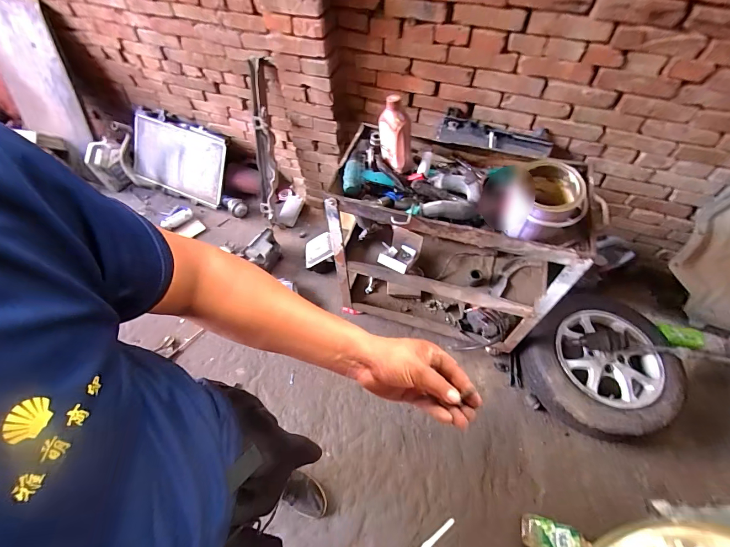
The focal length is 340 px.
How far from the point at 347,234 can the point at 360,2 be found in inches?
31.92

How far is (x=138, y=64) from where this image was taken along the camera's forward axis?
5.632 ft

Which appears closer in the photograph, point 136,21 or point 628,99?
point 628,99

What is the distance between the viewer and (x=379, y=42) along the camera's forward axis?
1286mm

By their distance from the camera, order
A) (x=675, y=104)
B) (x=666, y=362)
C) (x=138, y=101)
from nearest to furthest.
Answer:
(x=675, y=104) < (x=666, y=362) < (x=138, y=101)

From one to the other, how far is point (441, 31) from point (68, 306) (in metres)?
1.38

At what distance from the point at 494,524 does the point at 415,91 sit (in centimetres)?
165.6

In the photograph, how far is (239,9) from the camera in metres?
1.34

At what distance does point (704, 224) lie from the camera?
1.30 metres

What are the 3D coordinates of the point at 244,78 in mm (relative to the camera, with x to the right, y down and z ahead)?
(-561, -912, 1586)

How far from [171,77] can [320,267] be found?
122.2 cm

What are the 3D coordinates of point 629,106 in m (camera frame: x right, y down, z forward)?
(0.893, -0.566, 1.148)

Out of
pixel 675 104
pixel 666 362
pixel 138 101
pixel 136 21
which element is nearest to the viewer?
pixel 675 104

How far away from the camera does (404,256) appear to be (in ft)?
4.16

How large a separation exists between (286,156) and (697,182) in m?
1.84

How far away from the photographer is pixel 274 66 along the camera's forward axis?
1.42 metres

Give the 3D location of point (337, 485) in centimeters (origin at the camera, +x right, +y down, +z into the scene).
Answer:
(-10.1, 79.2, 127.0)

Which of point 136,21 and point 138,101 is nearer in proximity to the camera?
point 136,21

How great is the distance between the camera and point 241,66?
1543 millimetres

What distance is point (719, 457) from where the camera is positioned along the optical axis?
1238mm

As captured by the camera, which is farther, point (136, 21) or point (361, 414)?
point (136, 21)

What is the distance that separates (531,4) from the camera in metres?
1.04

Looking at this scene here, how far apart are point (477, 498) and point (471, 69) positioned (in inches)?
60.09
